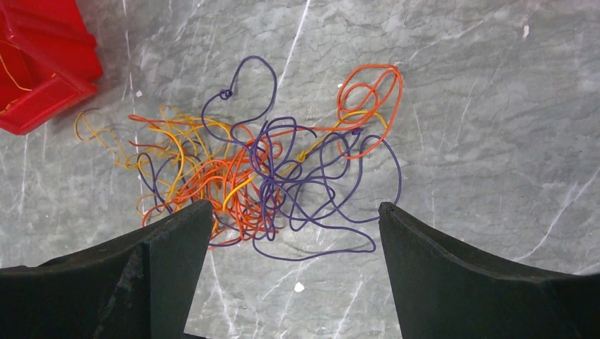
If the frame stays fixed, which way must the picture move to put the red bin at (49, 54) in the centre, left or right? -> right
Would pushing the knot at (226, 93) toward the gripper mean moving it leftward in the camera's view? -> no
